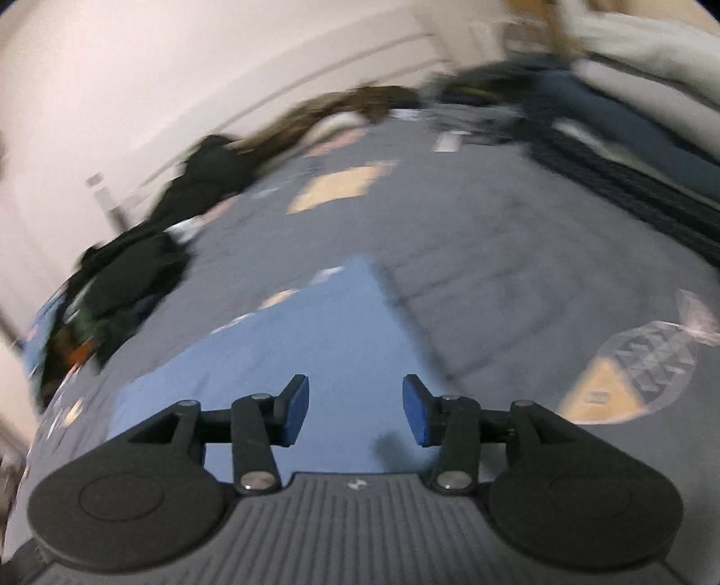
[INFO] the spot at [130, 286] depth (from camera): 64 centimetres
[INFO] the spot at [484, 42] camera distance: 109 centimetres
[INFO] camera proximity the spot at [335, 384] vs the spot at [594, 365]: the spot at [594, 365]
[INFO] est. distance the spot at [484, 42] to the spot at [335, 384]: 162 centimetres
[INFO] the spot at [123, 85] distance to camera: 119 centimetres
